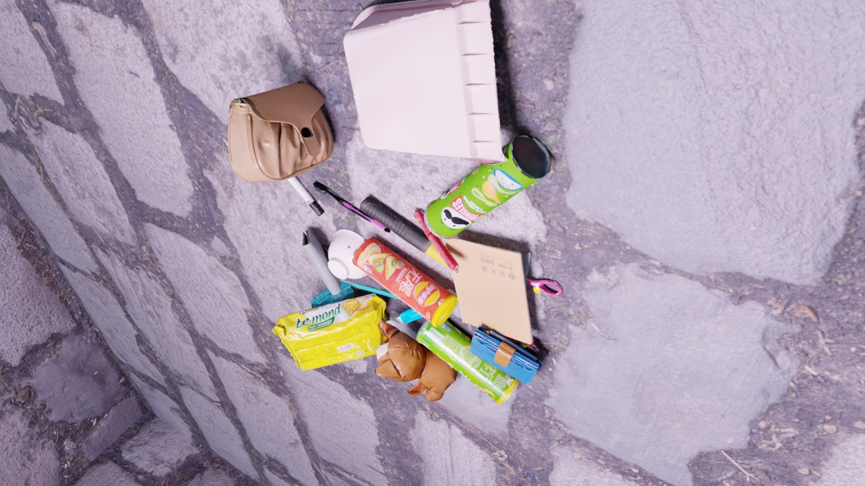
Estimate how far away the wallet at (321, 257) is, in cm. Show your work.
Edges: (304, 231), (338, 293)
Actual size ≈ 15.1 cm
Size in the image = √((338 - 304)² + (293 - 231)²) = 71 px
Focal length ≈ 620 px
Distance = focal length × actual size / size in the image = 620 × 15.1 / 71 = 131.9 cm
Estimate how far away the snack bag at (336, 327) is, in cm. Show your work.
Edges: (272, 331), (386, 304)
Actual size ≈ 25.6 cm
Size in the image = √((386 - 272)² + (331 - 304)²) = 117 px
Distance = focal length × actual size / size in the image = 620 × 25.6 / 117 = 135.7 cm
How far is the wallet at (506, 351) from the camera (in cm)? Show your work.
Edges: (473, 336), (537, 371)
Actual size ≈ 13.6 cm
Size in the image = √((537 - 473)² + (371 - 336)²) = 73 px
Distance = focal length × actual size / size in the image = 620 × 13.6 / 73 = 115.5 cm
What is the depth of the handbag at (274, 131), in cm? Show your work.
Edges: (227, 131), (332, 132)
Actual size ≈ 17.5 cm
Size in the image = √((332 - 227)² + (132 - 131)²) = 105 px
Distance = focal length × actual size / size in the image = 620 × 17.5 / 105 = 103.3 cm
